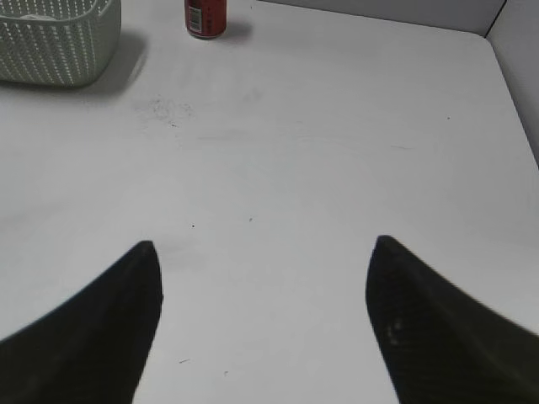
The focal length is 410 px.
The sage-green basket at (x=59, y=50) is positioned to the gripper's left.
Along where the gripper points, the separation between its tips and the sage-green basket is 0.342 m.
